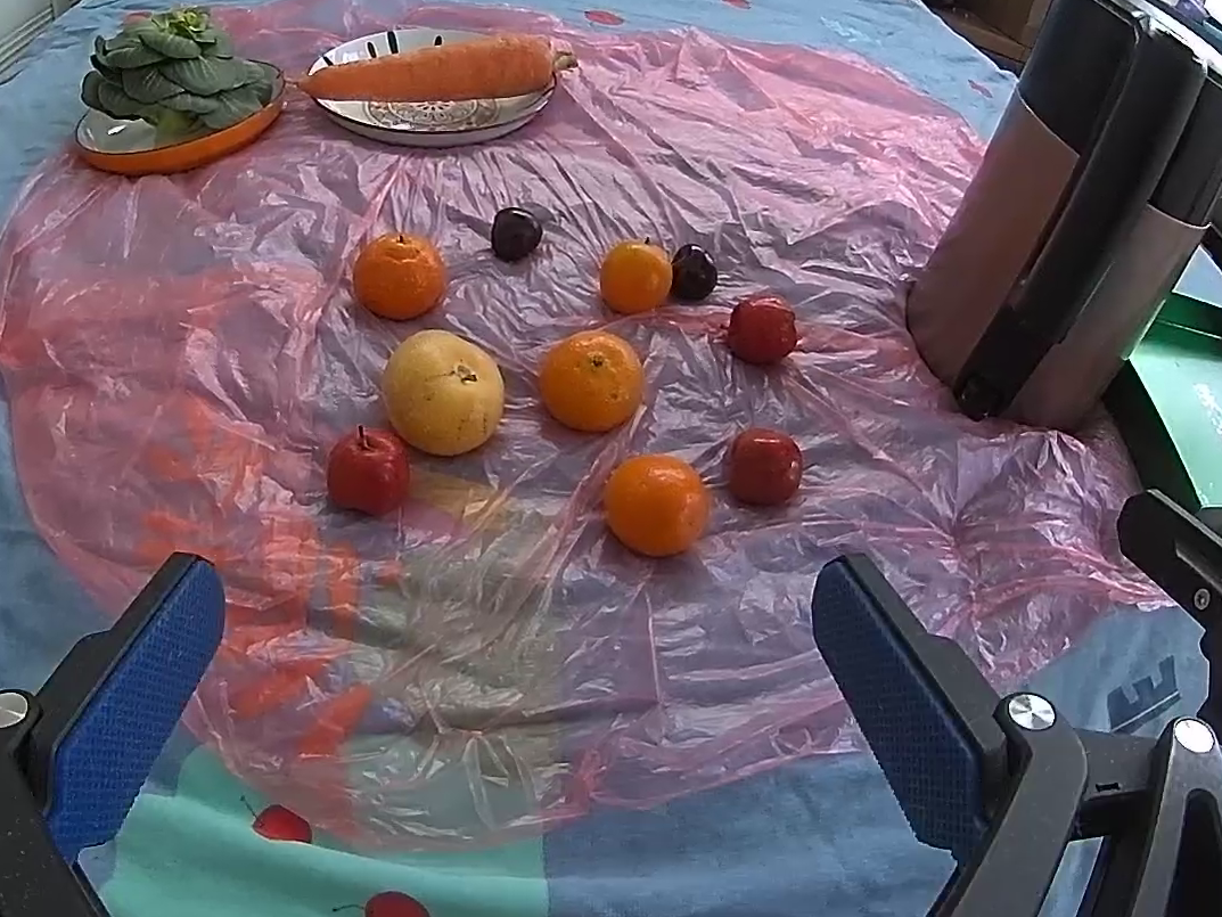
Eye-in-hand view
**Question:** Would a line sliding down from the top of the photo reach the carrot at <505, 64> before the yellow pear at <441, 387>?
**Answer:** yes

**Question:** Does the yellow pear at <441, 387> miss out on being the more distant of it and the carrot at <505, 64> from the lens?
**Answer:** yes

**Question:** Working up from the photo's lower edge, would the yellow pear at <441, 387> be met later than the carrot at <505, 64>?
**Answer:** no

